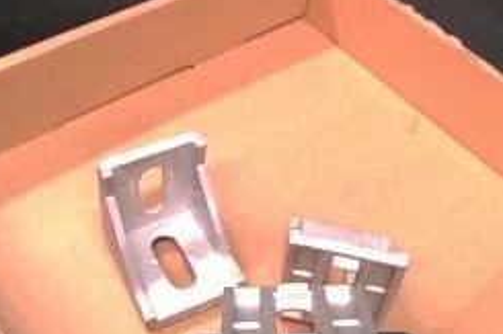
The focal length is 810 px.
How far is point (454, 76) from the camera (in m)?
0.33
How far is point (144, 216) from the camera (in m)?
0.27
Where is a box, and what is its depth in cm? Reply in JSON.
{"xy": [343, 111], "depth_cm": 34.3}
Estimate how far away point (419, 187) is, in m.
0.32
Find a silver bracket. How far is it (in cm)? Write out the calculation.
Position in the image: (183, 220)
Opposite edges: (145, 147), (192, 313)
Size in the image = sqrt((192 - 145)^2 + (313 - 147)^2) = 173 px
Actual size: about 5.5 cm
Depth = focal length * actual size / size in the image = 810 * 5.5 / 173 = 25.8 cm
